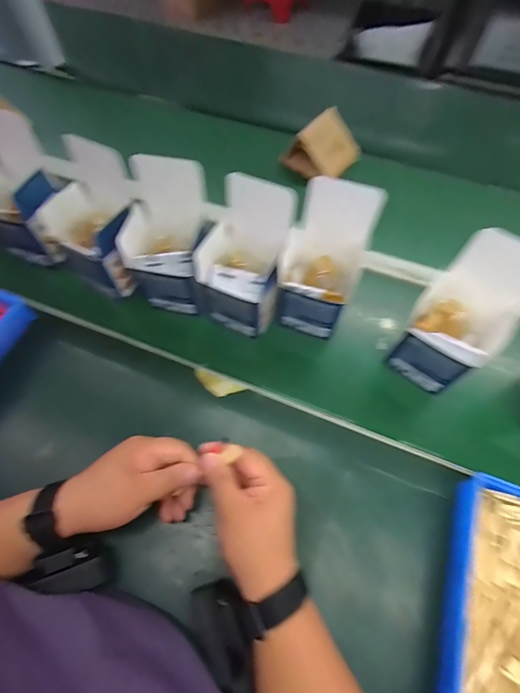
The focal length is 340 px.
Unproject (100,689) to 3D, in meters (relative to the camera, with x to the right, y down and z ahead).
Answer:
(-0.104, 0.225, 0.220)

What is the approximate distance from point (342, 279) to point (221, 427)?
0.801 ft

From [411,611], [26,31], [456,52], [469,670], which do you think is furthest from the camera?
[456,52]

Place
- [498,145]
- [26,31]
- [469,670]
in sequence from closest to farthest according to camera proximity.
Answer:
[469,670] → [498,145] → [26,31]

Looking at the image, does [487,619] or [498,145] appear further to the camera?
[498,145]

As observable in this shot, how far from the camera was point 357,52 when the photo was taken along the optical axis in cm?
187.1

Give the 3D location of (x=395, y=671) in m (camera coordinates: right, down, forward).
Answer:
(0.128, 0.307, 0.317)

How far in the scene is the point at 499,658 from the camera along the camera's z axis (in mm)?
290

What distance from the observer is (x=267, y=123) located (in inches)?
48.92

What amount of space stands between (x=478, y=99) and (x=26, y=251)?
92.8 centimetres

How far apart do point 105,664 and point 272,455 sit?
23.0cm

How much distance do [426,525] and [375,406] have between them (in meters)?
0.166

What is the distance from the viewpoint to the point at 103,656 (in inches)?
9.50

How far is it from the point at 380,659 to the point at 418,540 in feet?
0.370

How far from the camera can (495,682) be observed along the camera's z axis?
0.916 feet

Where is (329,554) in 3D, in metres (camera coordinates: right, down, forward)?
(0.074, 0.220, 0.354)

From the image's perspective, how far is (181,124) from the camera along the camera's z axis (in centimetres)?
114.4

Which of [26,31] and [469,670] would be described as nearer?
[469,670]

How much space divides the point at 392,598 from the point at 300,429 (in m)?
0.189

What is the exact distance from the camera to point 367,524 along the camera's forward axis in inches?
14.38

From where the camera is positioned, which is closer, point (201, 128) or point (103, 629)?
point (103, 629)

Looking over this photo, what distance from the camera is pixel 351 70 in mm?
961

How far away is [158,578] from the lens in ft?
1.095
